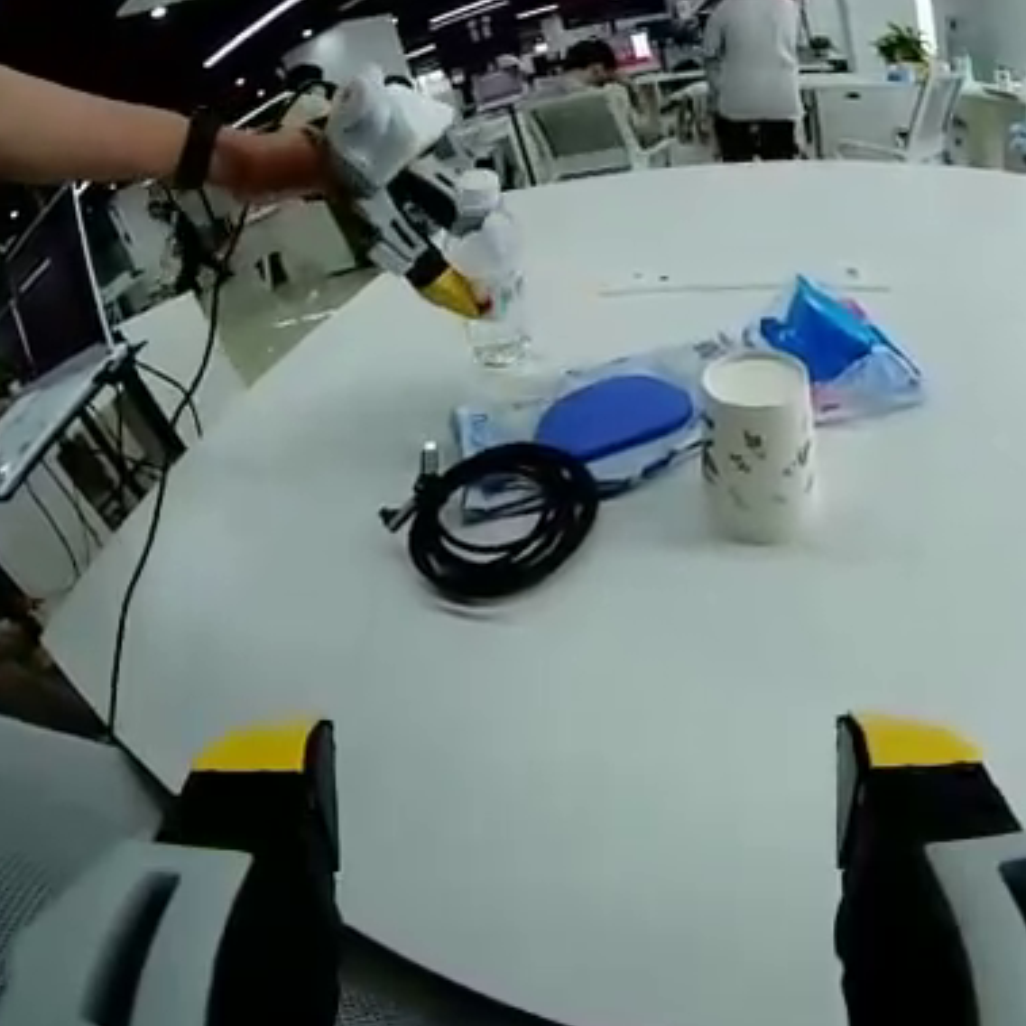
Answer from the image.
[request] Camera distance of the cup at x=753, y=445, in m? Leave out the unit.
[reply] 0.26
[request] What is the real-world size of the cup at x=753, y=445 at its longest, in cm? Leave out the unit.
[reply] 10
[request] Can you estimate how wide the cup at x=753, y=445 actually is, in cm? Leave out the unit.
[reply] 6
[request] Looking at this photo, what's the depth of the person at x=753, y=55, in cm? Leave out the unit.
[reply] 180
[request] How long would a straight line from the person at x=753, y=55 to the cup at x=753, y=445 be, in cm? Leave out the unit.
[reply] 242
